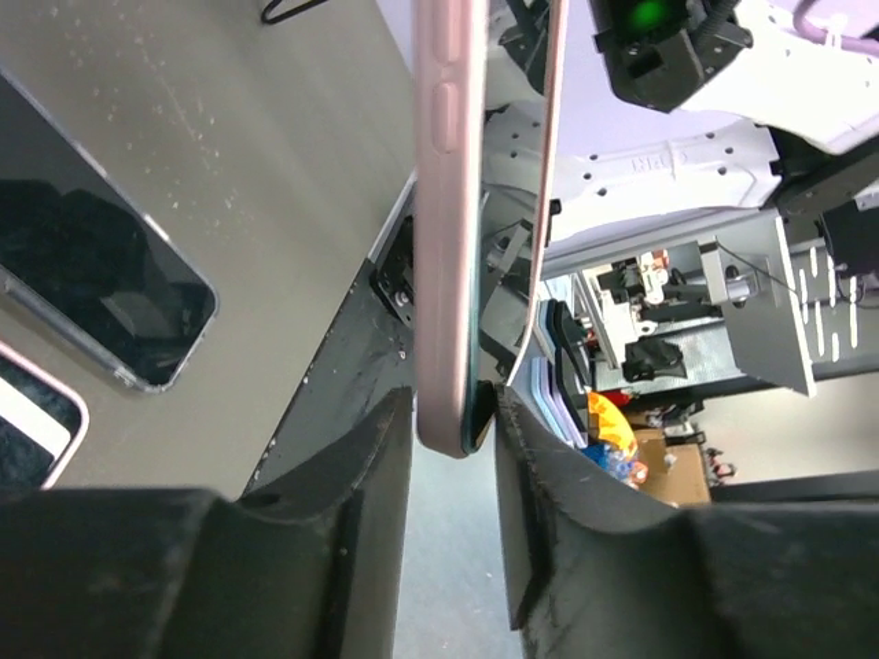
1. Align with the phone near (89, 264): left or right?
left
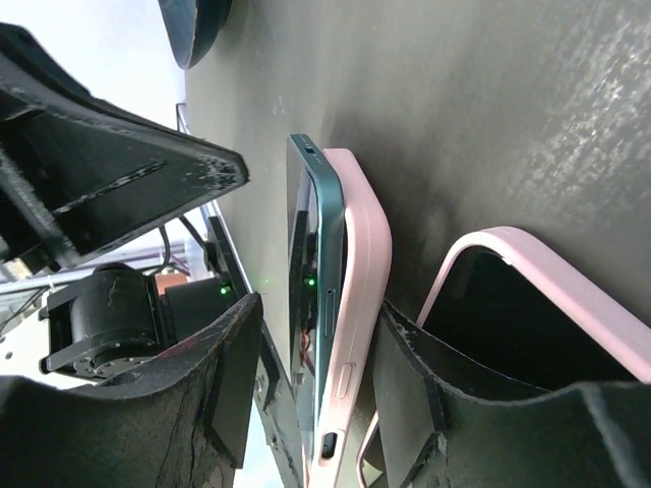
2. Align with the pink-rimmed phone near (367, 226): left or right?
right
